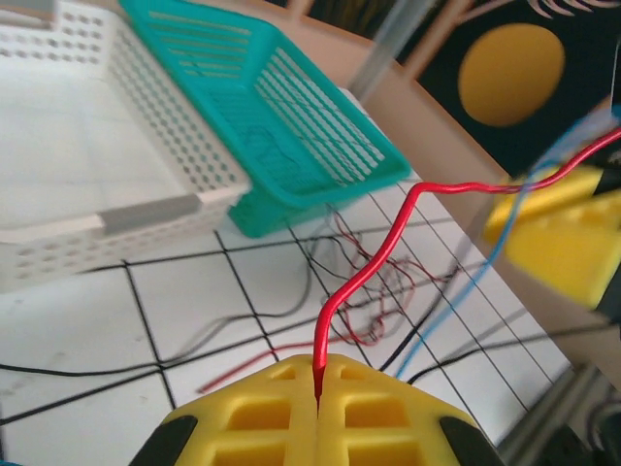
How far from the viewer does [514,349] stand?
0.553 meters

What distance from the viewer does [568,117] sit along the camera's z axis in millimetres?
636

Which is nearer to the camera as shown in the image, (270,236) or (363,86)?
(270,236)

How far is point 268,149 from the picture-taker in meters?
0.559

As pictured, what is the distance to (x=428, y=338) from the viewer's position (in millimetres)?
475

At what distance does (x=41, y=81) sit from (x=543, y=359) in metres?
0.759

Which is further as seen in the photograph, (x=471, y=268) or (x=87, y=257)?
(x=471, y=268)

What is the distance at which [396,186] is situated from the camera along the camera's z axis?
694 mm

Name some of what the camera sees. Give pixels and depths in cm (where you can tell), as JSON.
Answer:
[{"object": "pale blue wire", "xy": [466, 290]}, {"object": "white tray", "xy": [87, 155], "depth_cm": 39.0}]

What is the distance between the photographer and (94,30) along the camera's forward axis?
0.437 meters

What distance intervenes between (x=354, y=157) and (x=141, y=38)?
303mm

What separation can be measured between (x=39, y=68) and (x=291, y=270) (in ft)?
1.187

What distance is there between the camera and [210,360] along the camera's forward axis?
1.052 feet

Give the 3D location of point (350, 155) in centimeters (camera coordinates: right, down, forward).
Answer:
(6.1, -11.5, 55.6)

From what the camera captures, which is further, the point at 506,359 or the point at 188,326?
the point at 506,359

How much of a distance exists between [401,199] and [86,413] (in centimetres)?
55.3

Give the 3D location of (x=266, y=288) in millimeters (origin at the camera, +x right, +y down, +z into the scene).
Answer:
(-44, 55, 399)

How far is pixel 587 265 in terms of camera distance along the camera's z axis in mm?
142
